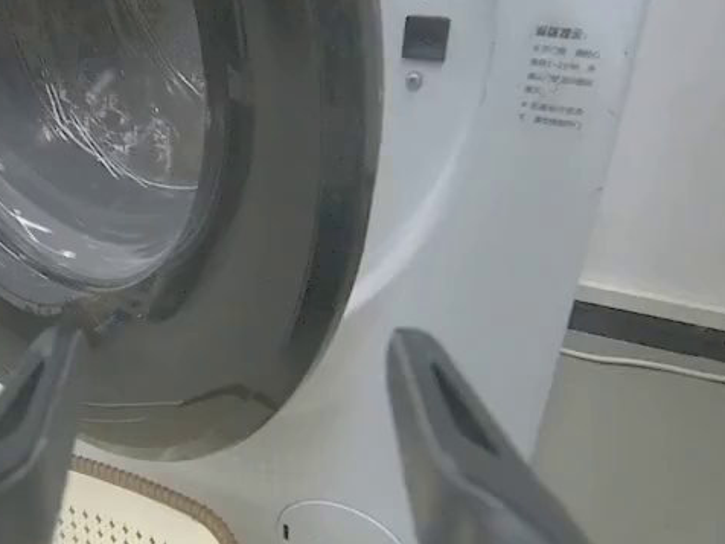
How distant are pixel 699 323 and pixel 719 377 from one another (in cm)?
6.7

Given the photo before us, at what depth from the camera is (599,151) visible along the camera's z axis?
38.6cm

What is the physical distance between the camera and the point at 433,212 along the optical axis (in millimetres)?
434

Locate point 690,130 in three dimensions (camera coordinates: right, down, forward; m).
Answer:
(0.351, -0.153, 0.898)

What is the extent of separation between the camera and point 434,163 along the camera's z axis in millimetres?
431

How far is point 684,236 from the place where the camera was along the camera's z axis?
37.53 inches

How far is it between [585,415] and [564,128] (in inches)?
23.33

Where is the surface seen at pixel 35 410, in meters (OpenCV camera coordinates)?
(-0.040, 0.017, 0.085)

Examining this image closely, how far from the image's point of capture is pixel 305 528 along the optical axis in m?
0.586

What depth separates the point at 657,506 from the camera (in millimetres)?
795

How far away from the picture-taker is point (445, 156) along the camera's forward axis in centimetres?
42.7

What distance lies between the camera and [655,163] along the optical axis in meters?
0.925

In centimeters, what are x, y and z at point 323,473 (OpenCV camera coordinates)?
(-2.9, 14.9, 55.1)

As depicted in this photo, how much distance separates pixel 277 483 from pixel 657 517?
0.417 metres

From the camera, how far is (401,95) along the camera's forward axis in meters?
0.423

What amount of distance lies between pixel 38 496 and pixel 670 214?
3.127ft
